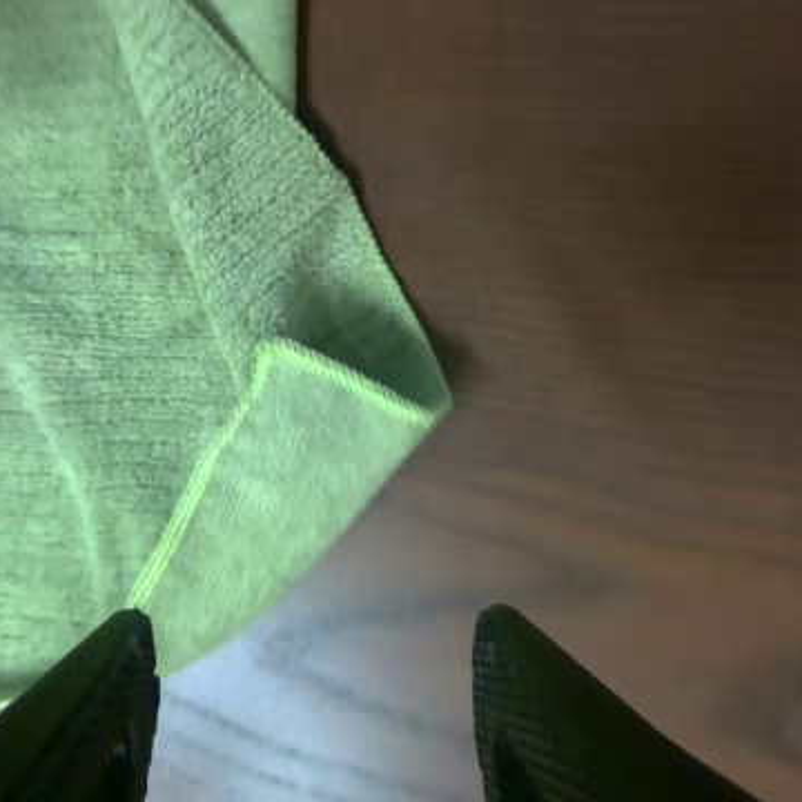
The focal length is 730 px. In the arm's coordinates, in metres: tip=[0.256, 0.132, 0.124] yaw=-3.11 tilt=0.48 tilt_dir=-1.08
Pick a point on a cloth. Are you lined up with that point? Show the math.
Cloth: pixel (105, 393)
Spot straight below the gripper: (404, 507)
Error right in the image ≈ -0.104 m
Error up in the image ≈ 0.035 m
Image right, in the arm's axes = (cos(yaw), sin(yaw)) = (cos(-3.11), sin(-3.11)) = (-1.000, -0.032)
Image up, in the arm's axes = (-sin(yaw), cos(yaw)) = (0.032, -1.000)
Move = error right × image right + error up × image up = -0.104 × (-1.000, -0.032) + 0.035 × (0.032, -1.000) = (0.105, -0.032) m
Goal = tip + move = (0.256, 0.132) + (0.105, -0.032) = (0.361, 0.100) m
Length of the move = √(0.105² + (-0.032)²) = 0.110 m
Lined up (within 0.02 m)? 0.110 ≥ 0.02, so no
